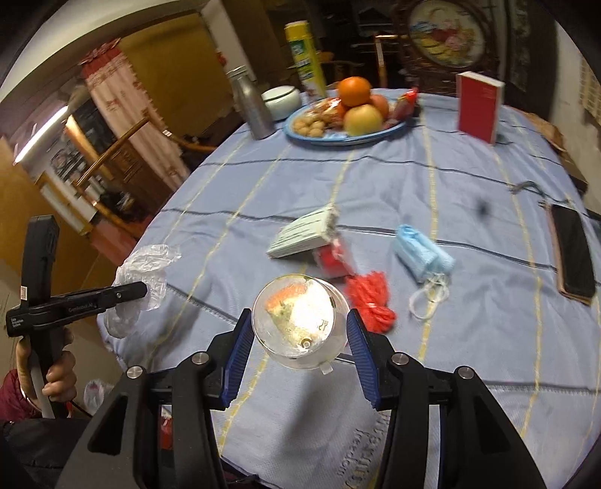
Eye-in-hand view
How far away does pixel (462, 102) sit from the point where this was shot? Tell me briefly.
Looking through the camera, pixel (462, 102) is about 31.3 cm away.
what is distance of pixel (305, 322) to the camera
Tell me briefly.
The range from the camera to pixel (305, 322) is 11.9 cm.
Please estimate how far pixel (287, 452) lies from pixel (462, 102). Tell me briefly.
Taking depth into account, pixel (287, 452) and pixel (462, 102) are 63.2 cm apart.
At what distance from the camera does pixel (287, 452) appear? Tell me briefly.
Pixel (287, 452) has a depth from the camera of 16.1 cm.
Is pixel (223, 224) or is pixel (120, 181) the farther one from the camera? Tell me briefly.
Between pixel (120, 181) and pixel (223, 224), the one that lies farther from the camera is pixel (120, 181).
What is the distance between the camera and pixel (354, 234)? Tell me briefly.
Relative to the camera, pixel (354, 234) sits at a depth of 29.3 cm.
